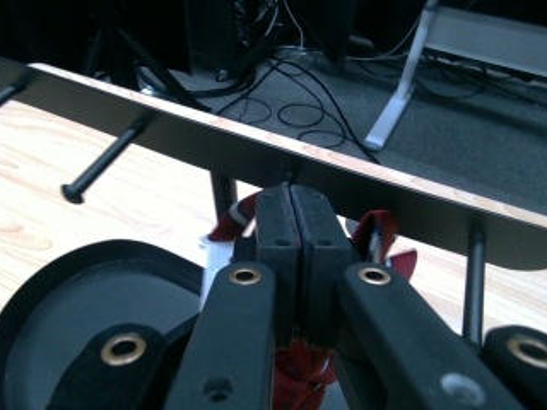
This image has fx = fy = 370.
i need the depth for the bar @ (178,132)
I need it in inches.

around 5.6 in

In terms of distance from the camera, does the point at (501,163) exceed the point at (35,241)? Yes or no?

yes

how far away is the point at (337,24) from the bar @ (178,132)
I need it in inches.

around 57.4 in

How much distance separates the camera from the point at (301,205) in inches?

around 3.8 in

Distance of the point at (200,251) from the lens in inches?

around 13.0 in

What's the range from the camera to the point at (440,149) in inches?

around 55.1 in

